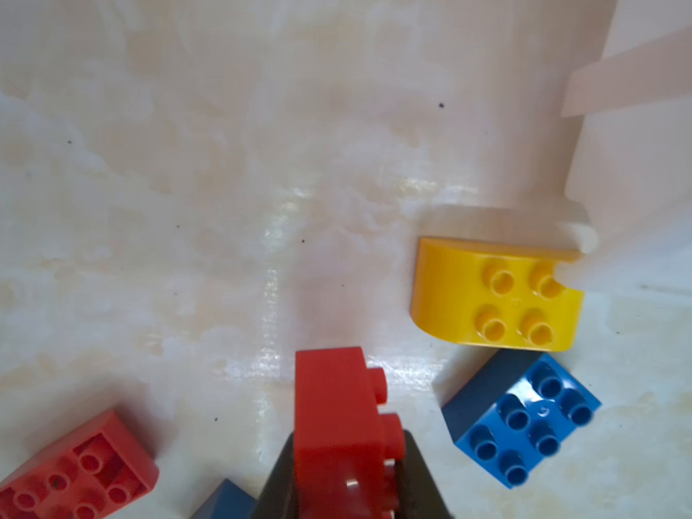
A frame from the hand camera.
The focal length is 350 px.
In the real world, how wide is the blue brick @ (521, 404)?
A) 29 millimeters B) 46 millimeters
B) 46 millimeters
